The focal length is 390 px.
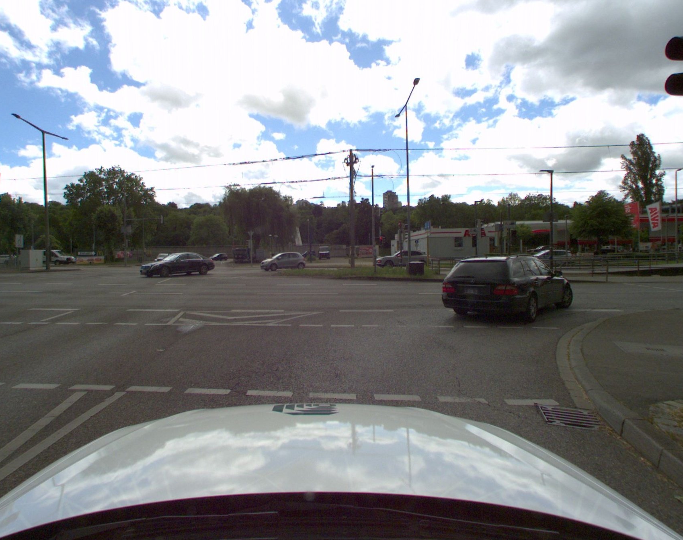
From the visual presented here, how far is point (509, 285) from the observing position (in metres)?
8.56

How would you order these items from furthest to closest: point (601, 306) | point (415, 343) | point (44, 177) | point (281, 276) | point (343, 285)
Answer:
point (44, 177) > point (281, 276) > point (343, 285) > point (601, 306) > point (415, 343)

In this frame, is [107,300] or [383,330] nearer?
[383,330]

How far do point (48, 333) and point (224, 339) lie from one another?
3897 millimetres

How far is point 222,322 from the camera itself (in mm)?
8834

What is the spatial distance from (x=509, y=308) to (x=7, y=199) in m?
58.5

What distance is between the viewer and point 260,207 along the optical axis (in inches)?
2621

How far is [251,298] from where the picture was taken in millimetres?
13120

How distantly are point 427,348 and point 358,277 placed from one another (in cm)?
1400

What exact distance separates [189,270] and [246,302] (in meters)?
14.5

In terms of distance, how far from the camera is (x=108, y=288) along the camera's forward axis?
1641cm

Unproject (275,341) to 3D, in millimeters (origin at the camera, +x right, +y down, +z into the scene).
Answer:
(-1210, 1254, 6967)

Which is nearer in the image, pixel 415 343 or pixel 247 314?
pixel 415 343

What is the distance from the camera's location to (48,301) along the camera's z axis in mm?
12179

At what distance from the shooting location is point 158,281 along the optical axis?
19.5 m

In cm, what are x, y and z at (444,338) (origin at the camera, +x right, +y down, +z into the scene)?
(182, 121, 738)

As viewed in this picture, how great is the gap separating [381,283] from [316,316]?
905cm

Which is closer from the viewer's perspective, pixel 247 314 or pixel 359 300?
pixel 247 314

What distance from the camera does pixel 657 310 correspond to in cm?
1040

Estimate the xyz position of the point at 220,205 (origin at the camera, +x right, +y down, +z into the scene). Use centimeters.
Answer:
(-2154, -1120, 6641)

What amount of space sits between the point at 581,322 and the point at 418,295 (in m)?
5.44

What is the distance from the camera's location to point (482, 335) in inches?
304

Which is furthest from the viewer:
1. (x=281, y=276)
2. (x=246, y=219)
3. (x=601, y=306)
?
(x=246, y=219)
